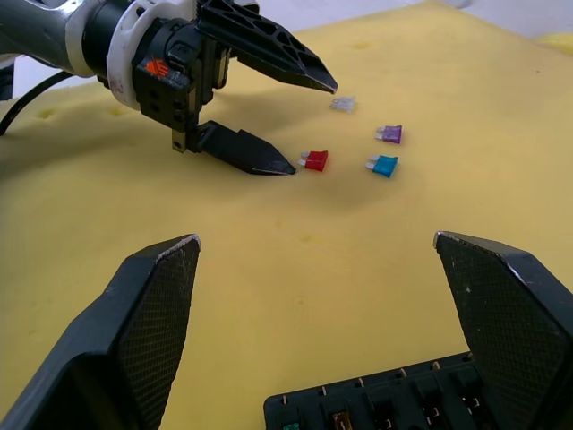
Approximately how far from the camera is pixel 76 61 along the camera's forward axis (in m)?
0.211

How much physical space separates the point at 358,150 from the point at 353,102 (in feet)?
0.214

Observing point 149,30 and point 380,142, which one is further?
point 380,142

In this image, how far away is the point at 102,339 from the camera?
0.190 ft

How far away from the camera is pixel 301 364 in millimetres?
153

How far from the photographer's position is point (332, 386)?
12.9 cm

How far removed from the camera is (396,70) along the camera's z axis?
13.21 inches

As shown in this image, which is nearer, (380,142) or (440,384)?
(440,384)

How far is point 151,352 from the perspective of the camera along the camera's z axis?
69 millimetres

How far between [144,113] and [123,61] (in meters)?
0.033

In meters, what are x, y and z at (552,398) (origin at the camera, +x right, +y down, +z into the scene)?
(0.046, 0.031, 0.062)

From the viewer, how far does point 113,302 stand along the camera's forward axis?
0.064 meters

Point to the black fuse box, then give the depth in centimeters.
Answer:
(394, 403), 12.1 centimeters

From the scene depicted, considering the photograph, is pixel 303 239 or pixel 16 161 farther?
pixel 16 161

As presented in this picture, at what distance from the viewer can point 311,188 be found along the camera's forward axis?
0.745 feet

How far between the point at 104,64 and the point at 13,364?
0.164 metres

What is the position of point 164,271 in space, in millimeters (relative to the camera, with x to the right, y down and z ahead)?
(-26, 12, 76)

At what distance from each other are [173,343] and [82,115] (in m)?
0.285
